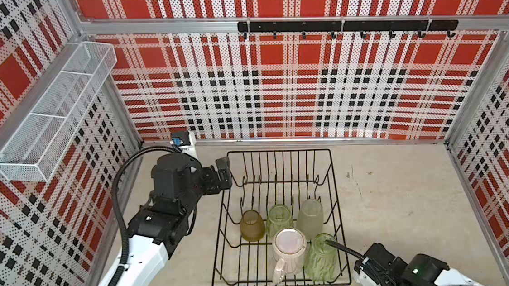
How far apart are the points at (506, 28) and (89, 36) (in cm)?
115.7
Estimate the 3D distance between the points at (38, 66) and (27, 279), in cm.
49.1
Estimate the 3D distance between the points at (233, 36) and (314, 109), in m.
0.391
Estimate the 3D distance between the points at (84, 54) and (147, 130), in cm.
36.8
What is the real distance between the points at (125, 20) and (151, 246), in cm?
70.4
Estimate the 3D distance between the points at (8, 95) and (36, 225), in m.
0.294
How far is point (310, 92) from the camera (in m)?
1.139
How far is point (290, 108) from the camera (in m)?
1.190
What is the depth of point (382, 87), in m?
1.117
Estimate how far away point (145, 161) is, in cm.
118.0
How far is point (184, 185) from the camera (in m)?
0.587
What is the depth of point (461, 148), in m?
1.221
